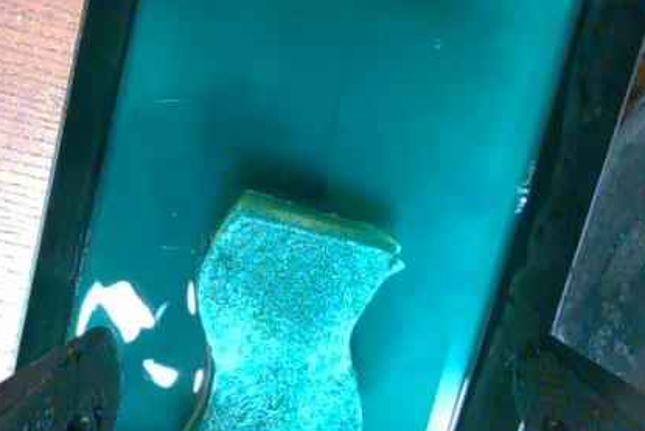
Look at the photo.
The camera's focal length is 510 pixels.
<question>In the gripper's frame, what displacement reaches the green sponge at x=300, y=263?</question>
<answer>0.6cm left / 3.9cm down / 8.4cm forward</answer>
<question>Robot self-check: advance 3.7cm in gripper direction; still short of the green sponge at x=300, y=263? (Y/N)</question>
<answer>Y</answer>
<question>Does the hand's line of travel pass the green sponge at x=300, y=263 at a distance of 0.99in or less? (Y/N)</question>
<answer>N</answer>
